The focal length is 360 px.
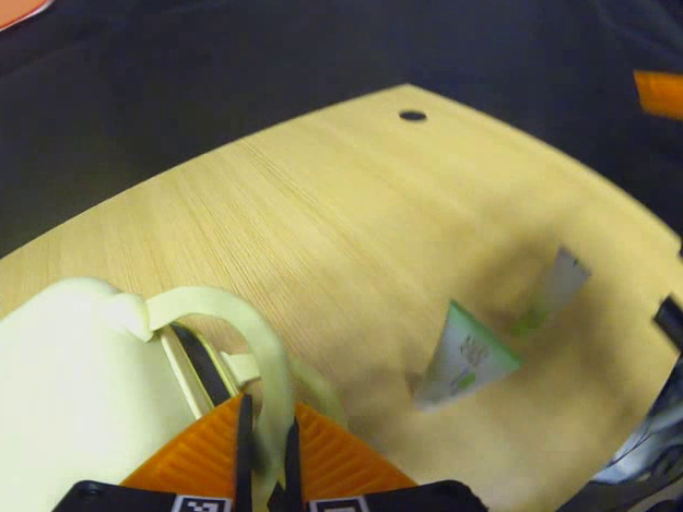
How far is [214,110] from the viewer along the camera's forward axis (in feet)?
1.705

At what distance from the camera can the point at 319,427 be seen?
12.4cm

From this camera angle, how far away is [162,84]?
443mm

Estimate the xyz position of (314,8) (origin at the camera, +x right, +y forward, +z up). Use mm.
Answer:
(-13, 397, 417)

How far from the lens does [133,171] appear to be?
1.688 feet

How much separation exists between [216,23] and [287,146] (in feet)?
0.817

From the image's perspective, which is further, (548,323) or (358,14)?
(358,14)

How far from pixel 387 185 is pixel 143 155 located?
0.416m

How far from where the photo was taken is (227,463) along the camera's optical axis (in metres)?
0.090

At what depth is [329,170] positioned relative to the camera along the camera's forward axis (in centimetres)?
43.2

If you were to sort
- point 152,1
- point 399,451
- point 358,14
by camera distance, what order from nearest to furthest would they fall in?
point 399,451 → point 152,1 → point 358,14

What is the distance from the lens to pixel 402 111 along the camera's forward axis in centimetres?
50.7

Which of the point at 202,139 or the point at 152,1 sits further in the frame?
the point at 202,139

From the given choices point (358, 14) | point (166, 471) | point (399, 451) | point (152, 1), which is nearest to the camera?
point (166, 471)

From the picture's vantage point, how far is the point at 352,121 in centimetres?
50.8

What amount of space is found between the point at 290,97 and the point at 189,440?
59.5 centimetres

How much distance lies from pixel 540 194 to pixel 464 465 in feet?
0.995

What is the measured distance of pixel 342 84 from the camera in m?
0.550

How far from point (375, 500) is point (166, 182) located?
1.846 ft

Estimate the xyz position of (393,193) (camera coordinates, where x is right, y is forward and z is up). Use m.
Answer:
(0.060, 0.382, 0.078)

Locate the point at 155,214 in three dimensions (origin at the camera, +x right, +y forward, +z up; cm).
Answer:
(-26.6, 45.1, 7.0)

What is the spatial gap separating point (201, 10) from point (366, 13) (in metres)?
0.253

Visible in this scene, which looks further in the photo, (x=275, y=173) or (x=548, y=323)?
(x=275, y=173)
